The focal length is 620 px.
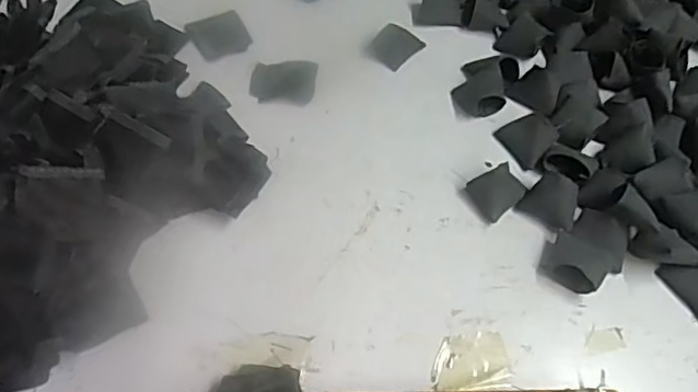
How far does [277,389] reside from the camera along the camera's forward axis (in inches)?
14.49

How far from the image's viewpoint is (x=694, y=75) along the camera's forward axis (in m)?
0.56

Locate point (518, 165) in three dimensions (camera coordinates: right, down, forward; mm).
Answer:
(138, -25, 501)

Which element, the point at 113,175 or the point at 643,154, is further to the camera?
the point at 643,154

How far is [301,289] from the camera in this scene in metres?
0.43

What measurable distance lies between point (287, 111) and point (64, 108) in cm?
17.5

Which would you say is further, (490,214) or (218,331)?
(490,214)

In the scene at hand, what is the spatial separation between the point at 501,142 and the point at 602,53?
12.9cm

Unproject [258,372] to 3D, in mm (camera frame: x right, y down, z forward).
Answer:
(-56, 109, 380)

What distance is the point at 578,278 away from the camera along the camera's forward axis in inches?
16.98

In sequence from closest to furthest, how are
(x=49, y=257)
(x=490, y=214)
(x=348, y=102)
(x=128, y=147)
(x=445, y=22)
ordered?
(x=49, y=257), (x=128, y=147), (x=490, y=214), (x=348, y=102), (x=445, y=22)

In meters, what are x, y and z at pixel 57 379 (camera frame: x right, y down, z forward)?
(-0.184, 0.115, 0.387)

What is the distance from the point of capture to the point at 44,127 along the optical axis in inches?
16.46

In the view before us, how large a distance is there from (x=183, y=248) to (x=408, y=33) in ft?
0.93

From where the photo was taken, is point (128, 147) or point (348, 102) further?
point (348, 102)

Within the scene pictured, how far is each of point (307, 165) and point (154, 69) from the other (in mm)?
156

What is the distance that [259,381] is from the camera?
37.4cm

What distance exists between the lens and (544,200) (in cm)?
46.8

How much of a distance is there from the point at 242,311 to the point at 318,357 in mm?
62

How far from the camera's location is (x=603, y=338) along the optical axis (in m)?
0.42

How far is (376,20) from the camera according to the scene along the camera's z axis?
0.58m

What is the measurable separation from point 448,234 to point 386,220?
0.155 ft

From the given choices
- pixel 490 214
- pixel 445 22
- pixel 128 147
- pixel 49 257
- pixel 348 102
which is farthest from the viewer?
pixel 445 22
